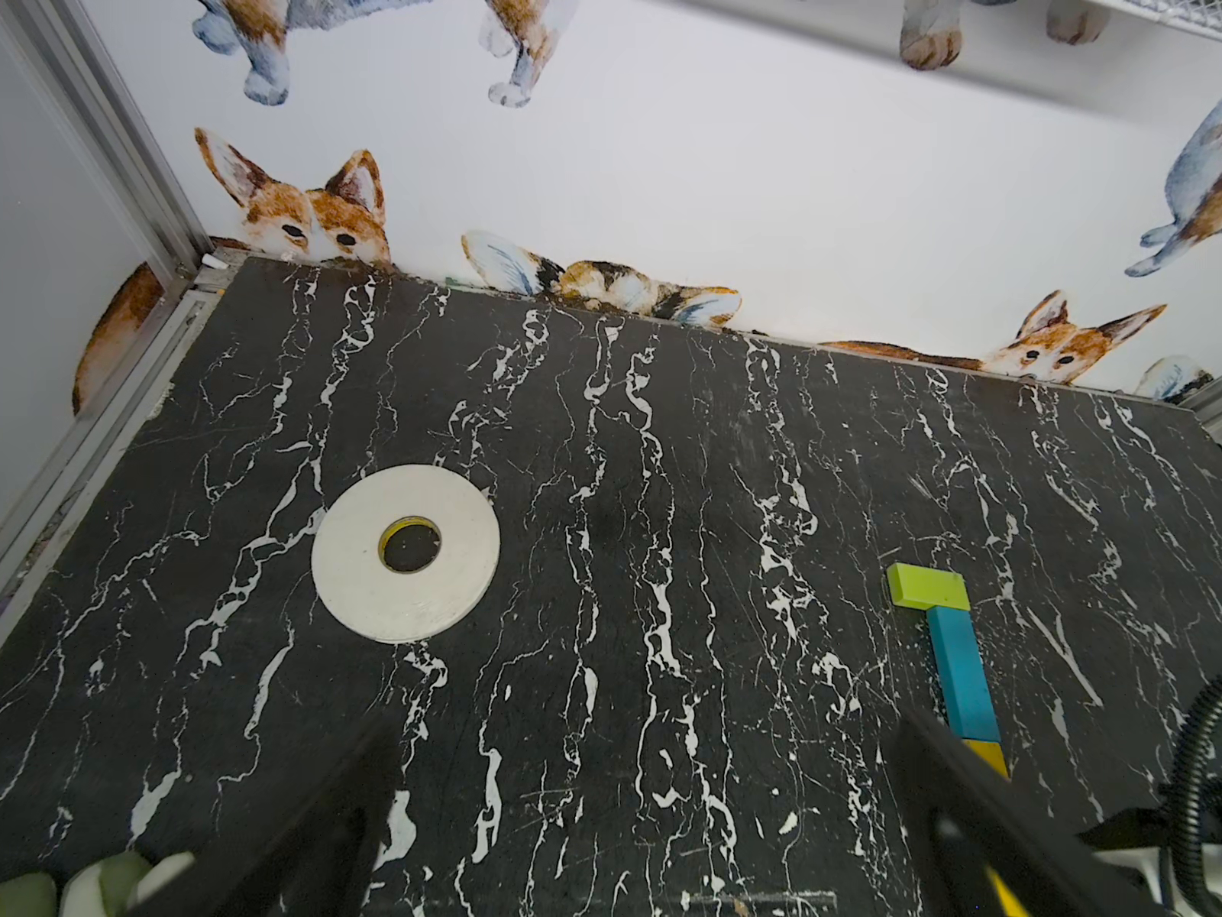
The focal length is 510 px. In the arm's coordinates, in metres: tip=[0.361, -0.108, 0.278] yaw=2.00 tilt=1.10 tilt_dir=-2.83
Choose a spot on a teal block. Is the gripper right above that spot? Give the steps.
Teal block: at (950, 625)
Spot straight below the gripper: (547, 808)
Error right in the image ≈ 0.295 m
Error up in the image ≈ 0.112 m
Image right, in the arm's axes = (cos(yaw), sin(yaw)) = (cos(2.00), sin(2.00)) = (-0.416, 0.909)
Image up, in the arm's axes = (-sin(yaw), cos(yaw)) = (-0.909, -0.416)
Move = error right × image right + error up × image up = 0.295 × (-0.416, 0.909) + 0.112 × (-0.909, -0.416) = (-0.225, 0.222) m
New position = tip + move = (0.361, -0.108) + (-0.225, 0.222) = (0.136, 0.114) m
Length of the move = √((-0.225)² + 0.222²) = 0.316 m
Lined up (within 0.02 m)? 0.316 ≥ 0.02, so no
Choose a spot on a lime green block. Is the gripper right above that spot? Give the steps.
Lime green block: at (925, 587)
Spot straight below the gripper: (547, 808)
Error right in the image ≈ 0.284 m
Error up in the image ≈ 0.140 m
Image right, in the arm's axes = (cos(yaw), sin(yaw)) = (cos(2.00), sin(2.00)) = (-0.416, 0.909)
Image up, in the arm's axes = (-sin(yaw), cos(yaw)) = (-0.909, -0.416)
Move = error right × image right + error up × image up = 0.284 × (-0.416, 0.909) + 0.140 × (-0.909, -0.416) = (-0.245, 0.200) m
New position = tip + move = (0.361, -0.108) + (-0.245, 0.200) = (0.116, 0.092) m
Length of the move = √((-0.245)² + 0.200²) = 0.316 m
Lined up (within 0.02 m)? 0.316 ≥ 0.02, so no
